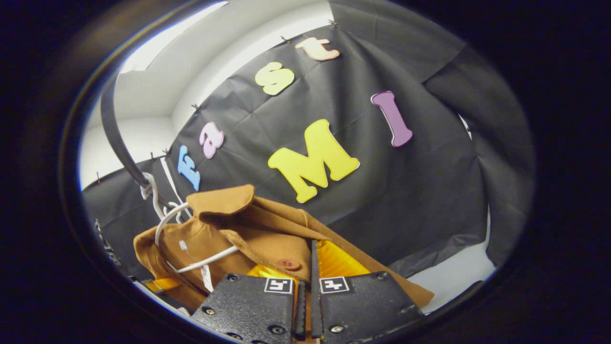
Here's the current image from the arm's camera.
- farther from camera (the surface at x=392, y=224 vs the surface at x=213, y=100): the surface at x=213, y=100
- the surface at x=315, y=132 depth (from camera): 68.7 centimeters
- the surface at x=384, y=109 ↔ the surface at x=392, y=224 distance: 64.9 centimeters
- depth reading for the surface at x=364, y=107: 61.9 centimeters
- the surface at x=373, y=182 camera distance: 64.5 centimeters
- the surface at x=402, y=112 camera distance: 57.2 centimeters
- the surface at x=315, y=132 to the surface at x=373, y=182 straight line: 37.5 centimeters
